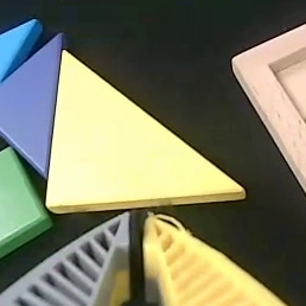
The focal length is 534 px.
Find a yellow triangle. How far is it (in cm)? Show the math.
Location: (118, 152)
Endpoints: (86, 210), (156, 120)
Span in the image = sqrt((156 - 86)**2 + (210 - 120)**2) = 114 px
True span ~ 3.8 cm
Depth = focal length * true span / span in the image = 534 * 3.8 / 114 = 17.8 cm
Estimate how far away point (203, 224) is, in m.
0.171
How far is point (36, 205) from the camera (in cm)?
17.7
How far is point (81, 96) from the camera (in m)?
0.195
